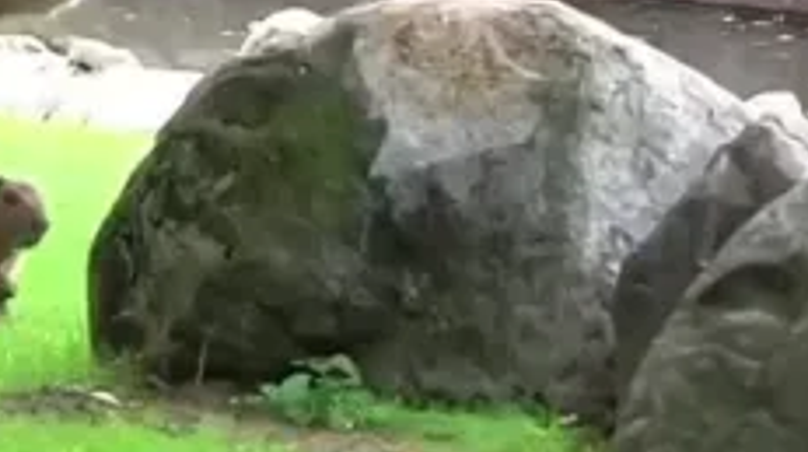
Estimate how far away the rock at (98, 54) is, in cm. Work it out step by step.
Edge pixels: (50, 49), (142, 64)
Actual size ≈ 33.4 cm
Size in the image = √((142 - 50)² + (64 - 49)²) = 93 px
Focal length ≈ 3460 px
Depth = focal length · actual size / size in the image = 3460 · 33.4 / 93 = 1242.6 cm
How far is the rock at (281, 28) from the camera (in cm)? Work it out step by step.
Edge pixels: (241, 42), (325, 19)
Actual size ≈ 16.1 cm
Size in the image = √((325 - 241)² + (42 - 19)²) = 87 px
Depth = focal length · actual size / size in the image = 3460 · 16.1 / 87 = 640.3 cm
